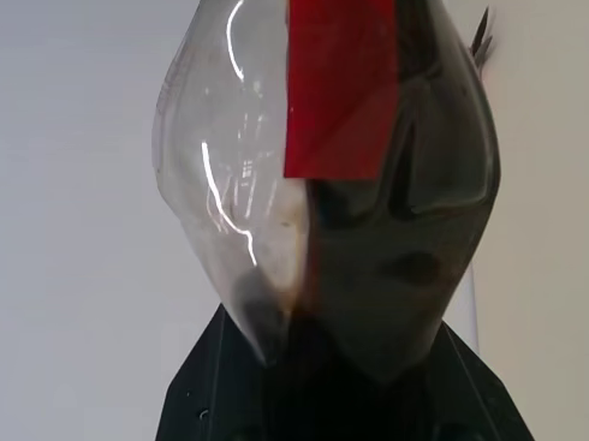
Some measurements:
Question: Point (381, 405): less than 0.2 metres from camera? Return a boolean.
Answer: True

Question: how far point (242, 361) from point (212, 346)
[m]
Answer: It comes to 0.007 metres.

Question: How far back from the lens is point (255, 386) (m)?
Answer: Roughly 0.063 metres.

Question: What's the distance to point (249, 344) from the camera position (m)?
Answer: Roughly 0.068 metres from the viewpoint.

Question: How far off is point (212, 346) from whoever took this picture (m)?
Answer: Around 0.071 metres.

